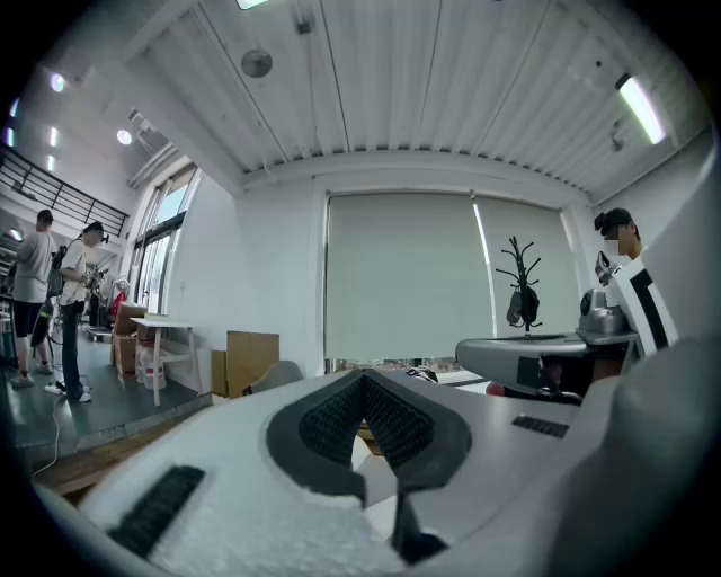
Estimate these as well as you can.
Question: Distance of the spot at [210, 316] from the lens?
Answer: about 1481mm

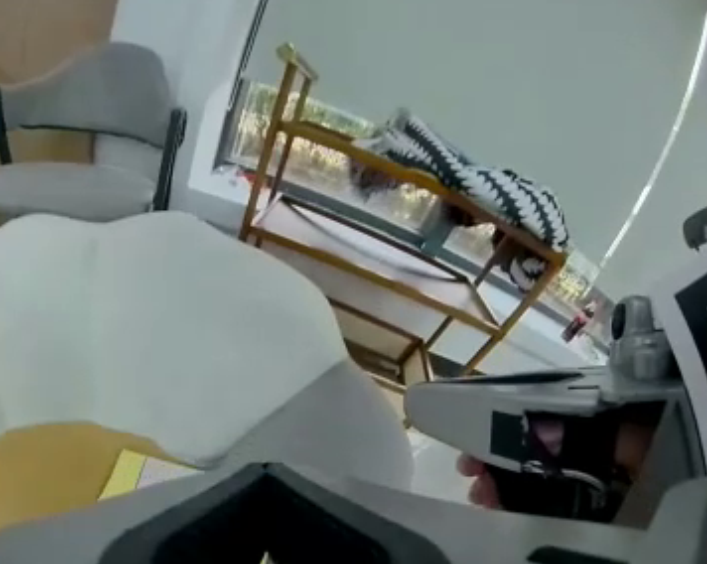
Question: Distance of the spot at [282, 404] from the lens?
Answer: about 420mm

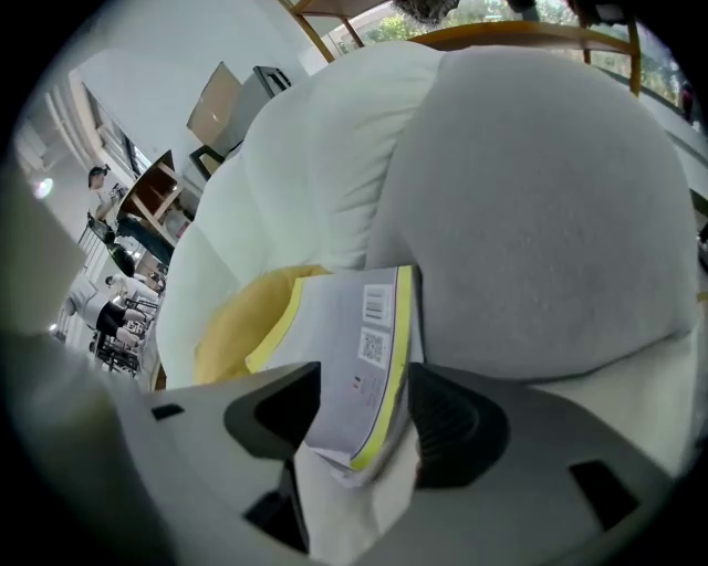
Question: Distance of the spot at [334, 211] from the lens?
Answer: about 214mm

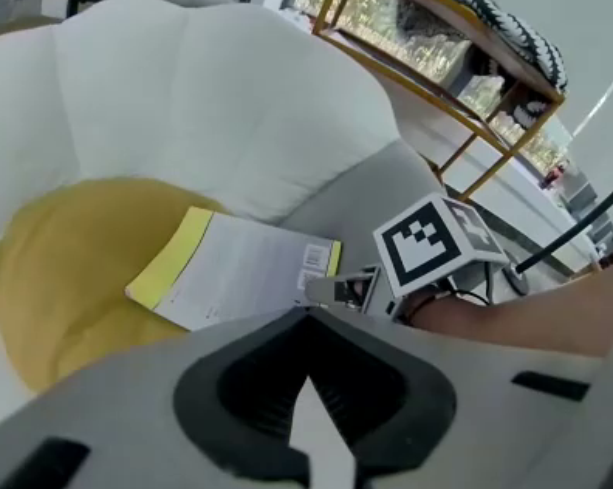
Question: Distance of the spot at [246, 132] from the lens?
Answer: about 366mm

